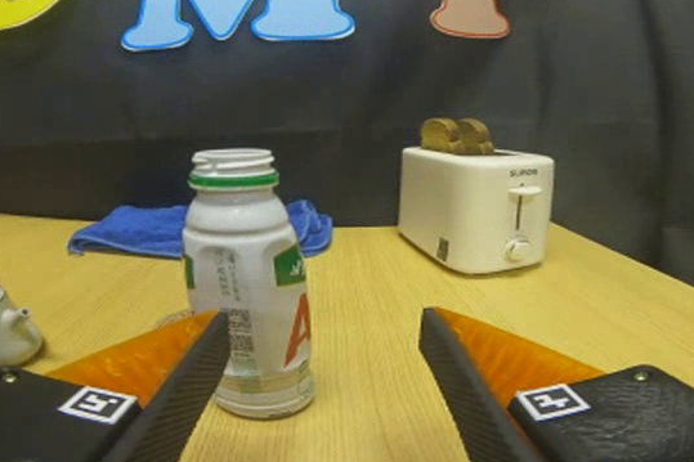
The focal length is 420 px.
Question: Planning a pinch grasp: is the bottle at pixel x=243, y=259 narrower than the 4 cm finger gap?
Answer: no

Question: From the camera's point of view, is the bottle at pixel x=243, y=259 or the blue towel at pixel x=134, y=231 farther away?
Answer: the blue towel

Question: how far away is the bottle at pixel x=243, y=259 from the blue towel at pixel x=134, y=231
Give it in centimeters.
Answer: 40.1 cm

